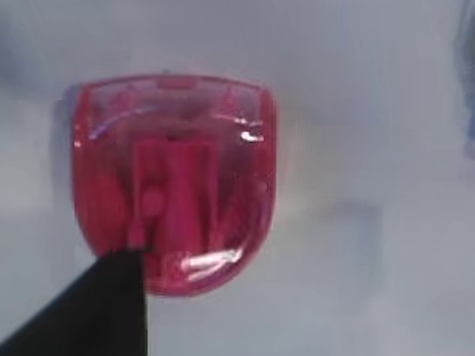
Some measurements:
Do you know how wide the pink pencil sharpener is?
About 3.7 centimeters
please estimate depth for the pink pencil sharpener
About 14.1 centimeters
